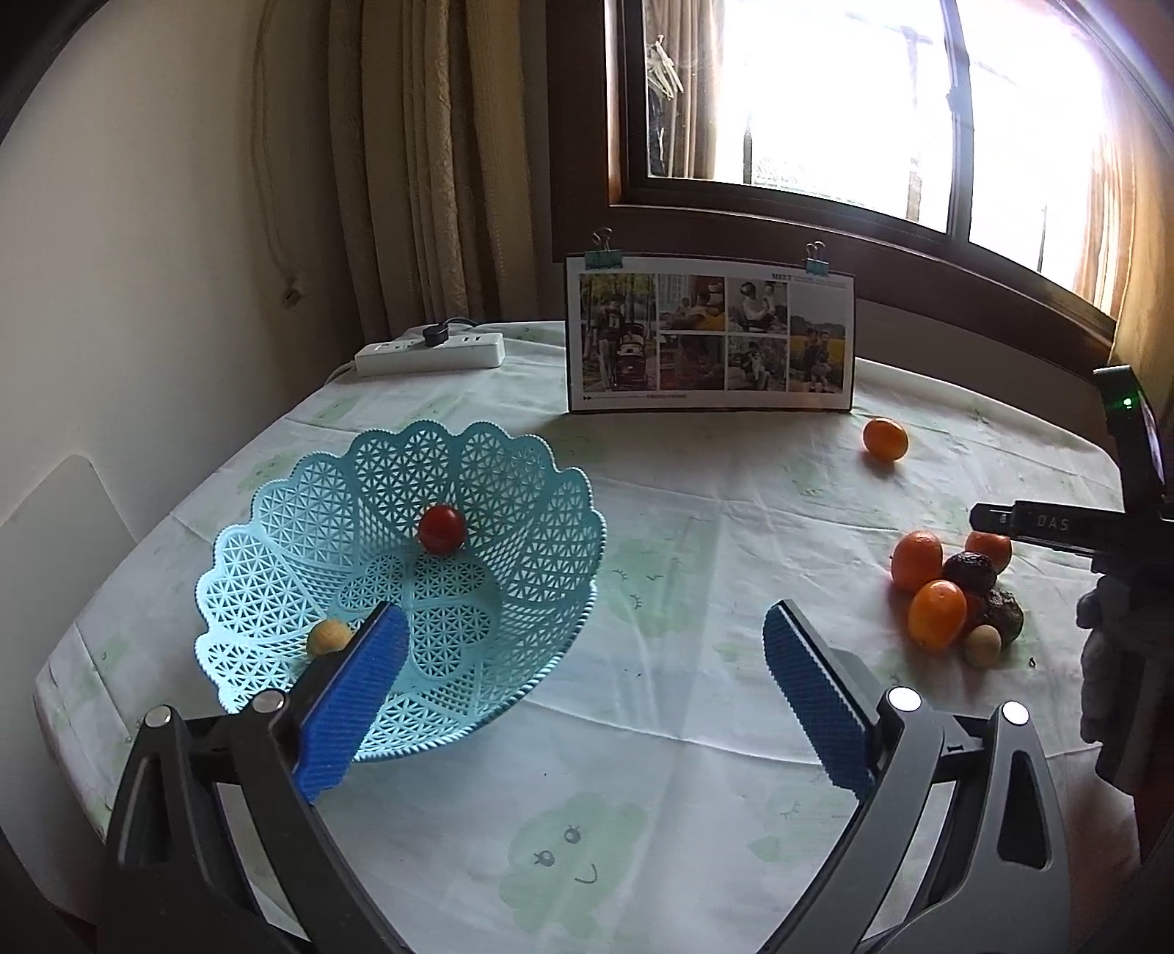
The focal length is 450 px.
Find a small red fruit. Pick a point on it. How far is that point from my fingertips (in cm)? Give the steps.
Where the fingertips would meet: at (581, 599), depth ~ 13.1 cm
Small red fruit: at (442, 525), depth ~ 25.4 cm
Forward = object depth - fingertip depth = 25.4 - 13.1 = 12.3 cm
Right of the fingertips ~ -8.2 cm
Down from the fingertips ~ -0.9 cm
Distance = sqrt(forward**2 + right**2 + down**2) = sqrt(12.3**2 + (-8.2)**2 + (-0.9)**2) = 14.8 cm
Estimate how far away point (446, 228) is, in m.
0.654
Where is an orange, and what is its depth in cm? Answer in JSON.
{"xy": [939, 604], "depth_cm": 18.1}
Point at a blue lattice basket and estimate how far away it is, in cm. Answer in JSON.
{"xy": [328, 541], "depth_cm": 25.2}
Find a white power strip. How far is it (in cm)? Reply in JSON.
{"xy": [470, 349], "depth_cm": 49.2}
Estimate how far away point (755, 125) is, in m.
0.704
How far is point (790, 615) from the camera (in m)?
0.096
